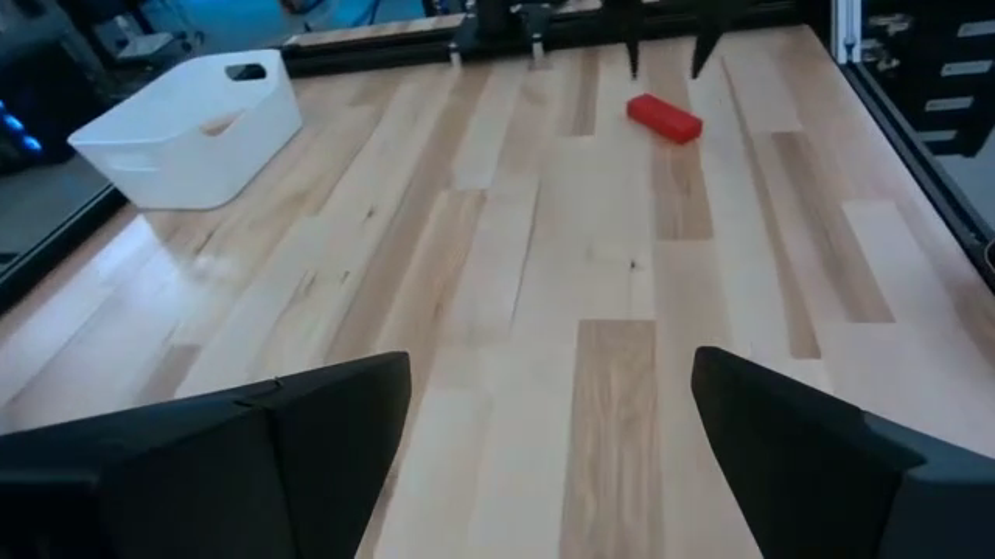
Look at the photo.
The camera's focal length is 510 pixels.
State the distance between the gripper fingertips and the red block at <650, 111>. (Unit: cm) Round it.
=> Approximately 42 centimetres.
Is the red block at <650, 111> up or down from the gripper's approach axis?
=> Up.
